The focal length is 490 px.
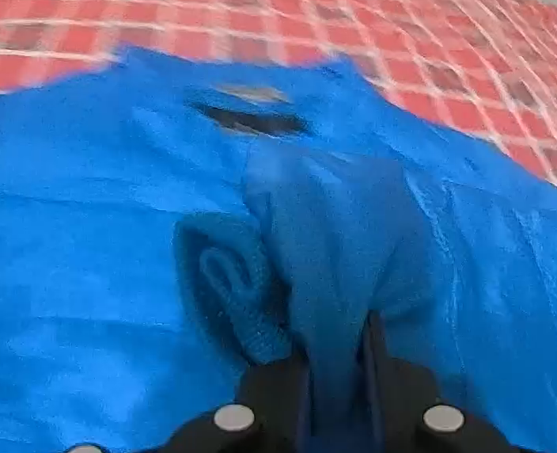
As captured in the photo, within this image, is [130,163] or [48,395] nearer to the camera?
[48,395]

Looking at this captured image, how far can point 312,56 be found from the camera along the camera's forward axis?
390 millimetres

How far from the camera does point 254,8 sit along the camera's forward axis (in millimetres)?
426

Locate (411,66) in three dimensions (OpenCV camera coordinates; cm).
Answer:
(12.0, -14.7, 42.0)

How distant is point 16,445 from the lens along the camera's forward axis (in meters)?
0.155

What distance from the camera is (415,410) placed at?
0.082m

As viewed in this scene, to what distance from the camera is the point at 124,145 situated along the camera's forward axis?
0.849 ft

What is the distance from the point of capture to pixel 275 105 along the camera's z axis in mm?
320

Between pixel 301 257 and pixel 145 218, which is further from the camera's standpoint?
pixel 145 218

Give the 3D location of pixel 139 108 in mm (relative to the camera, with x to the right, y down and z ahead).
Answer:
(-83, -68, 275)

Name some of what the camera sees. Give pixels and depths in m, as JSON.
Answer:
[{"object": "blue jacket", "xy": [18, 322], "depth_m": 0.187}, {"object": "bed", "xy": [494, 36], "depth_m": 0.527}]

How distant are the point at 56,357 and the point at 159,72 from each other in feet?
0.619

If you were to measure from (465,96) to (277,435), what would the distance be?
0.404m

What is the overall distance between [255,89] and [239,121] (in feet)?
0.133

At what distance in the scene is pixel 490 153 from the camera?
1.109 ft

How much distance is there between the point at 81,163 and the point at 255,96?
13.0 centimetres

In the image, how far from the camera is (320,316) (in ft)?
0.385

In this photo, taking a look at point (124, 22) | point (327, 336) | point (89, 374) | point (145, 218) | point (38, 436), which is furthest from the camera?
point (124, 22)
